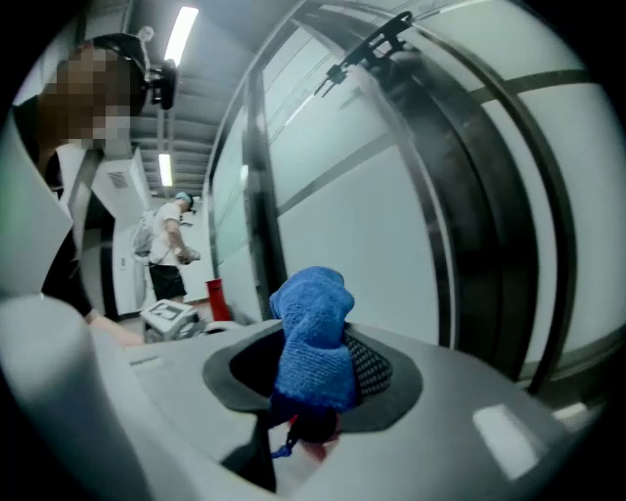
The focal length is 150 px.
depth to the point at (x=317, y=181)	488 mm
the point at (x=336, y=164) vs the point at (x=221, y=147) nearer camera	The point at (x=336, y=164)
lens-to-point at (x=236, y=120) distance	1360 mm
